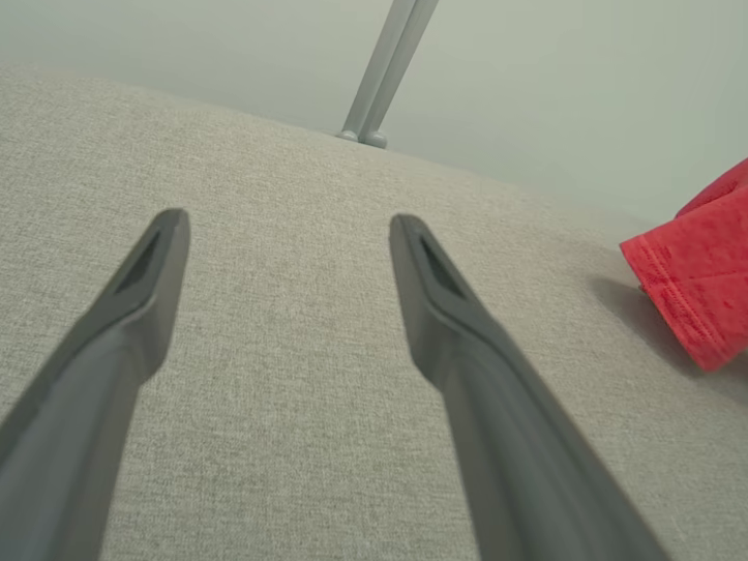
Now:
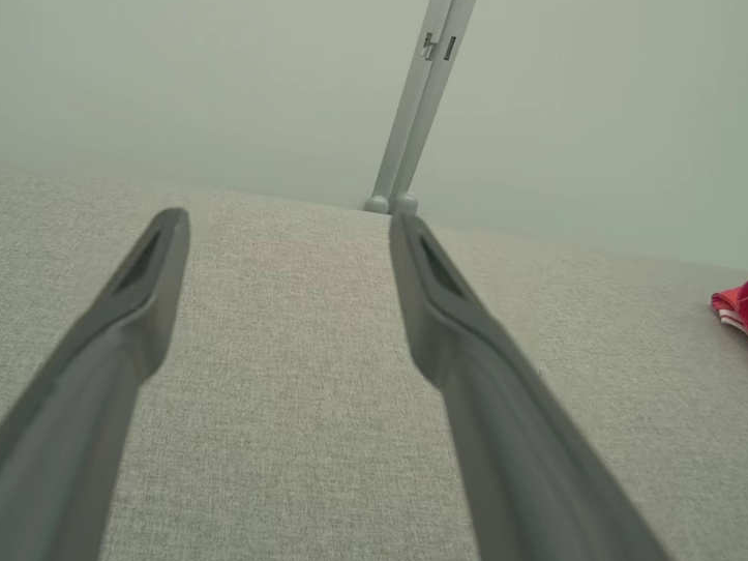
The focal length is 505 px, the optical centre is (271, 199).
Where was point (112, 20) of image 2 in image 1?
out of view
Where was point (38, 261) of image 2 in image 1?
out of view
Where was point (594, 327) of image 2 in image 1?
[545, 260]
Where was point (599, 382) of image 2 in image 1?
[545, 307]
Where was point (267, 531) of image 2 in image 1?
[213, 410]
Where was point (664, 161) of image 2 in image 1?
[626, 125]
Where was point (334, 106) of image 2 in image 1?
[313, 32]
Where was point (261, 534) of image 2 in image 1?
[206, 413]
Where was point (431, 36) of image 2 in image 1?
out of view
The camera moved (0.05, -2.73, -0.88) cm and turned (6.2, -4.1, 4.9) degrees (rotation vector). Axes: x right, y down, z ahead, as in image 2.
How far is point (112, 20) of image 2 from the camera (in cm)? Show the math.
In image 1: out of view, so can't triangulate
Estimated depth ≈ 65.3 cm
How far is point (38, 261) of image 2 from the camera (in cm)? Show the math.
In image 1: out of view, so can't triangulate
Estimated depth ≈ 31.8 cm
